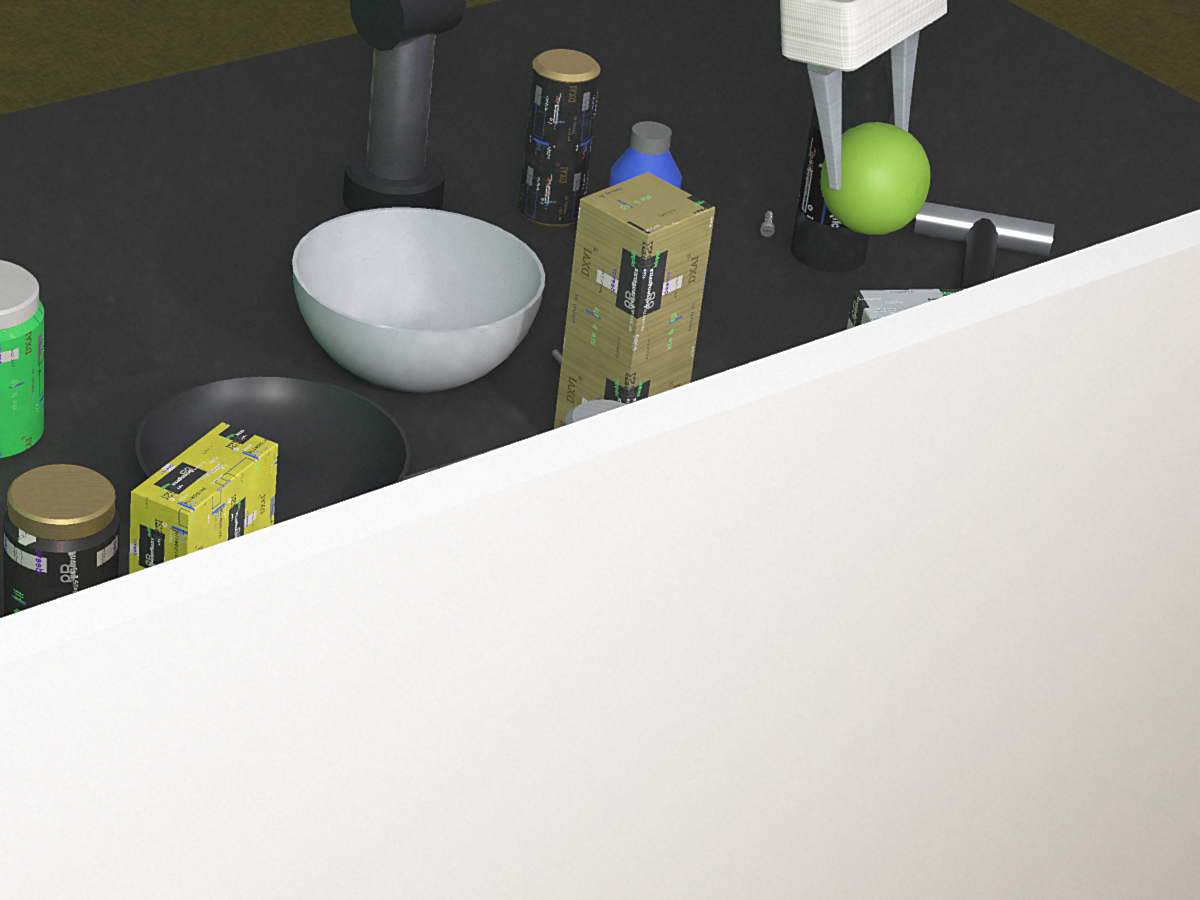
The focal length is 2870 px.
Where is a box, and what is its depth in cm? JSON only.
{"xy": [634, 293], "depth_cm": 189.9}
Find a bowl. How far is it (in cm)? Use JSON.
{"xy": [416, 292], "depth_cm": 212.4}
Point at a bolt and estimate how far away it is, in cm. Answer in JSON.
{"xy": [767, 225], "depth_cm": 229.6}
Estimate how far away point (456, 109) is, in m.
2.436
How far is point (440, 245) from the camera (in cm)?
212.2
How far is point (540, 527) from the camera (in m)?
0.967
